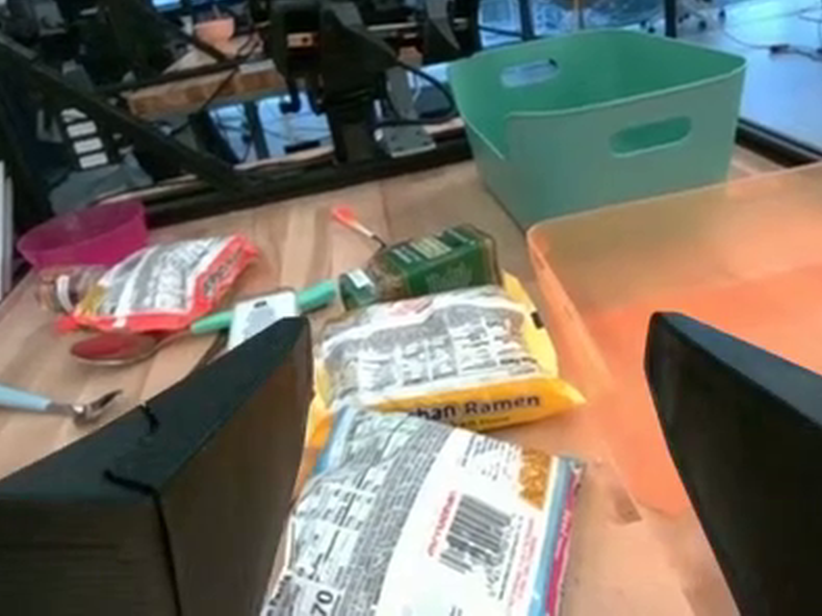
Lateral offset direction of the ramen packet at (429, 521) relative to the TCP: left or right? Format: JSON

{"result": "left"}

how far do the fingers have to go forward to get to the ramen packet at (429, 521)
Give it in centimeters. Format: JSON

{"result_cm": 10.2}

